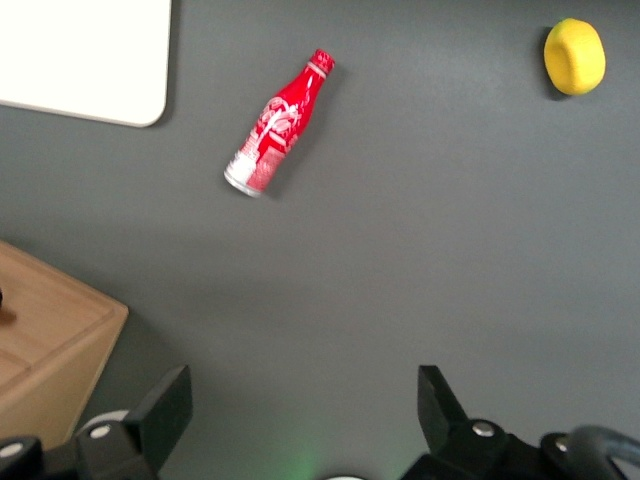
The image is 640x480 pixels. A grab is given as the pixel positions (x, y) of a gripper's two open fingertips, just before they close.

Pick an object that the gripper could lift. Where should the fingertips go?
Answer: [[259, 106], [307, 141]]

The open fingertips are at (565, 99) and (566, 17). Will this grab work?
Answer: Yes

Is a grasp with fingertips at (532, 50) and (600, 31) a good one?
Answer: Yes

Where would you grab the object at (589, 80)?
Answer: [[535, 70], [605, 48]]

